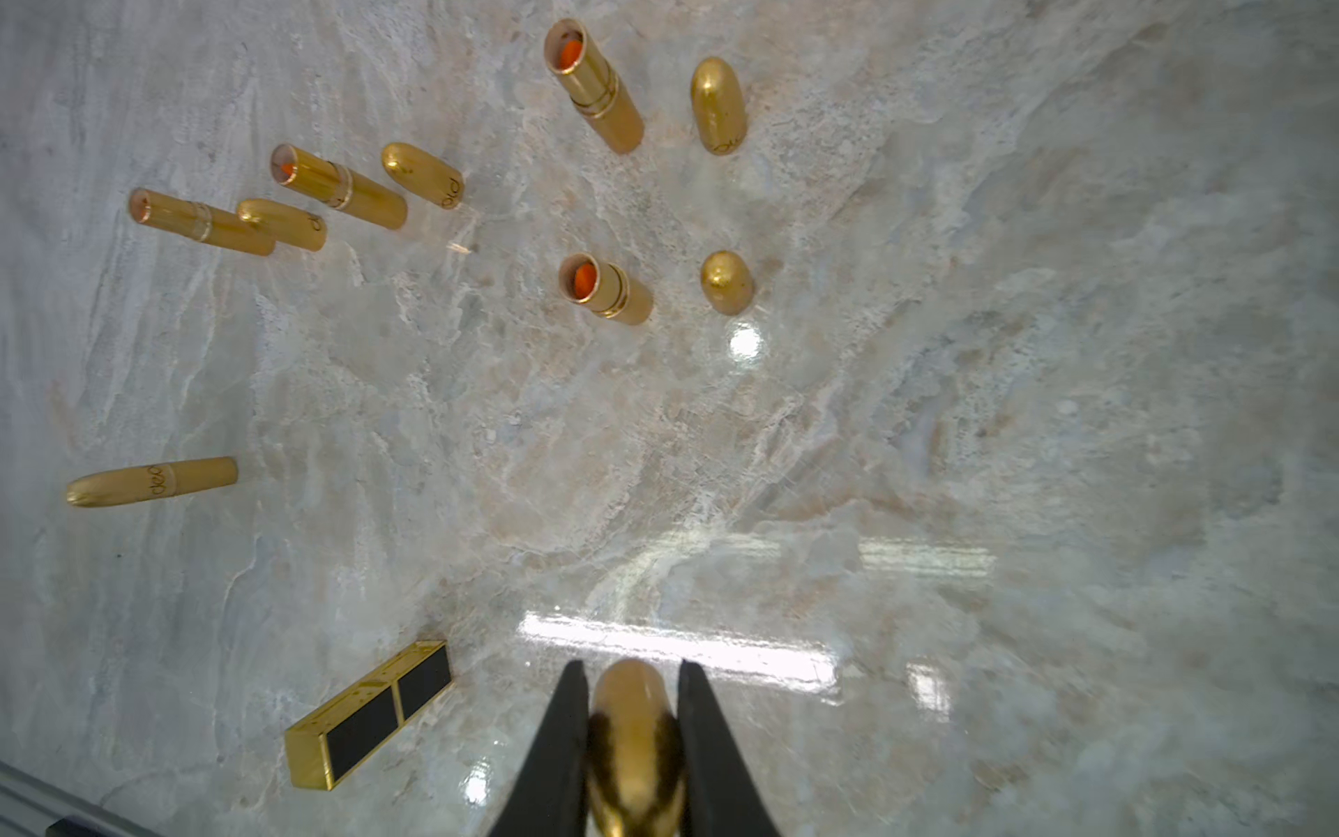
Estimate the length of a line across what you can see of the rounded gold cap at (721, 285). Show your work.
Actual span ≈ 1.8 cm
Edge pixels: (705, 296), (748, 268)
Span in pixels = √((748 − 705)² + (296 − 268)²) = 51 px
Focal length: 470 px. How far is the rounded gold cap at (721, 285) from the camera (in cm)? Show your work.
Distance = focal length × actual span ÷ span in pixels = 470 × 1.8 ÷ 51 = 16.6 cm
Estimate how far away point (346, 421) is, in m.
0.276
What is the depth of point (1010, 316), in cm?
17.2
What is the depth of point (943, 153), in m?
0.176
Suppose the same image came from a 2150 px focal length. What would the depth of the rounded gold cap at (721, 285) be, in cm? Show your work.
Distance = focal length × actual span ÷ span in pixels = 2150 × 1.8 ÷ 51 = 75.9 cm
